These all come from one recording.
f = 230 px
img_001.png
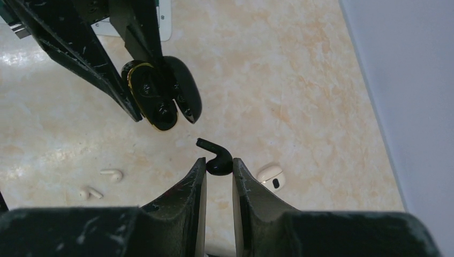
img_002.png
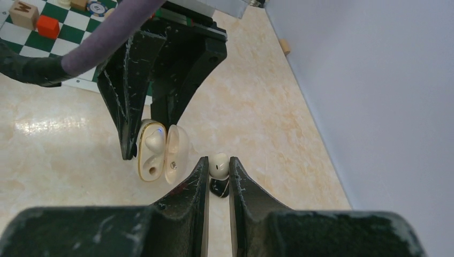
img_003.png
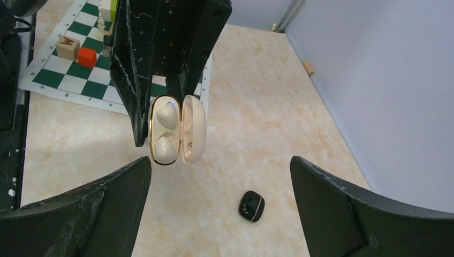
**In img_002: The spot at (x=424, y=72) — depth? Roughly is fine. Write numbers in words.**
Forty-nine centimetres

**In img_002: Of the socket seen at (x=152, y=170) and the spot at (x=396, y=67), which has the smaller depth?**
The socket seen at (x=152, y=170)

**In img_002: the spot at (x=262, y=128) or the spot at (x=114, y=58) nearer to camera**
The spot at (x=114, y=58)

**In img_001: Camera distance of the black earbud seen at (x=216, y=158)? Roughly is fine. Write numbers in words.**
Fourteen centimetres

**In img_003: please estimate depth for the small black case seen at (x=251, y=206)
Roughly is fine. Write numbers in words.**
Forty-two centimetres

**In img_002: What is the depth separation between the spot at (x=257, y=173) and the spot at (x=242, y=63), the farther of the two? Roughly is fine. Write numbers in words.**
Twelve centimetres

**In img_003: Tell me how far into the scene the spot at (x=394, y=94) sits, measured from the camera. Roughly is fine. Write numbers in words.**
Fifty-six centimetres

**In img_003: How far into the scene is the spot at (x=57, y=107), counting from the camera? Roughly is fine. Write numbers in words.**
Thirty-nine centimetres

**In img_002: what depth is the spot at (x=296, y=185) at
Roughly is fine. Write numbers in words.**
Fifty-six centimetres

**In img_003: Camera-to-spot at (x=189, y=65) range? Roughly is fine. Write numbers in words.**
Eighteen centimetres

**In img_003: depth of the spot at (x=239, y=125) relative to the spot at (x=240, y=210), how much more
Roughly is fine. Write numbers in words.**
Eleven centimetres

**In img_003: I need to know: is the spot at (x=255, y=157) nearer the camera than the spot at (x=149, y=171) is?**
No

